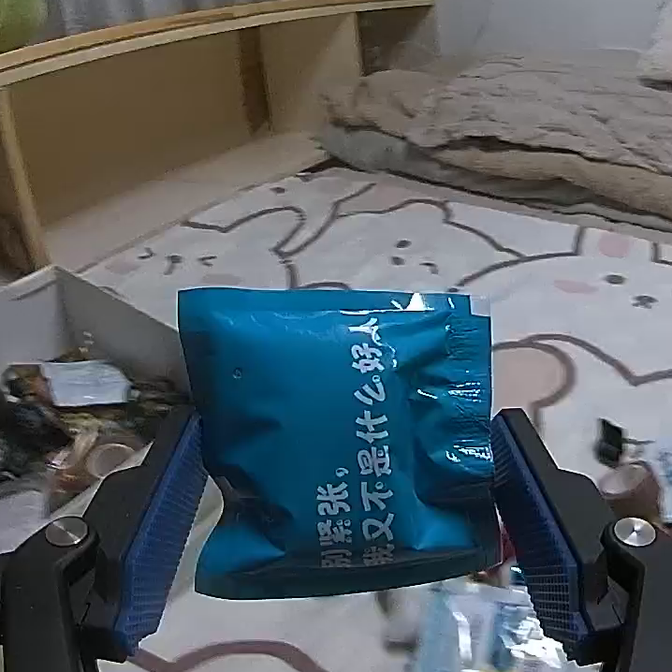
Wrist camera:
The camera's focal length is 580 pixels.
Prompt: Could you tell me the width of the blue snack packet?
Response: Just about 2.2 in.

